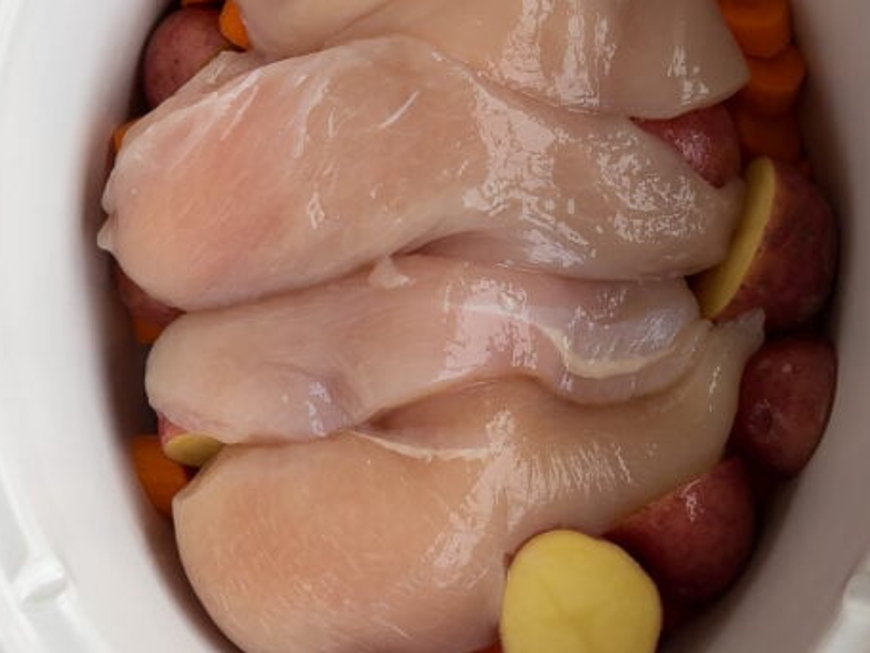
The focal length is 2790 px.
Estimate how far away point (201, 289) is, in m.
0.741
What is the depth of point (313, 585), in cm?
72.7
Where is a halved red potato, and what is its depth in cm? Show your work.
Pixel: (775, 251)
Endpoints: (767, 329), (800, 170)
Apparent size = √((800 - 767)² + (329 - 170)²) = 162 px
Actual size ≈ 4.3 cm
Distance from the camera = focal length · actual size / apparent size = 2790 · 4.3 / 162 = 74.1 cm
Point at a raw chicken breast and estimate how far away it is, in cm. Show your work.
Pixel: (392, 178)
Endpoints: (113, 172), (739, 191)
Apparent size = √((739 - 113)² + (191 - 172)²) = 626 px
Actual size ≈ 16.4 cm
Distance from the camera = focal length · actual size / apparent size = 2790 · 16.4 / 626 = 73.1 cm
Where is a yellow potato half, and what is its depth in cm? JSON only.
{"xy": [579, 623], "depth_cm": 73.2}
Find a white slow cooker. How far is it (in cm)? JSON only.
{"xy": [50, 350], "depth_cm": 71.3}
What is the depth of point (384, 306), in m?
0.736
